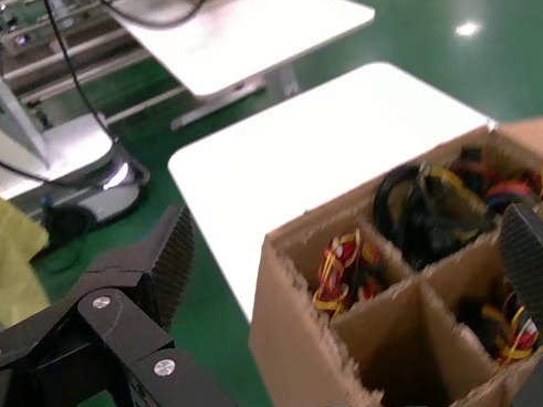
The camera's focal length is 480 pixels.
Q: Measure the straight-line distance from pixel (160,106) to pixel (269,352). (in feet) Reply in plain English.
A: A string stretched from pixel (160,106) to pixel (269,352) would measure 7.8 feet.
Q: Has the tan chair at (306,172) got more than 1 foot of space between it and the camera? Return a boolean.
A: I can't tell, because I don't see any tan chair.
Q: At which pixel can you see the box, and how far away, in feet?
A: (294,344), 1.3 feet
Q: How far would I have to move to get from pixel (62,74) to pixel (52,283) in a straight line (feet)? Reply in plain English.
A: In the real scene, pixel (62,74) and pixel (52,283) are separated by 3.3 feet, point to point.
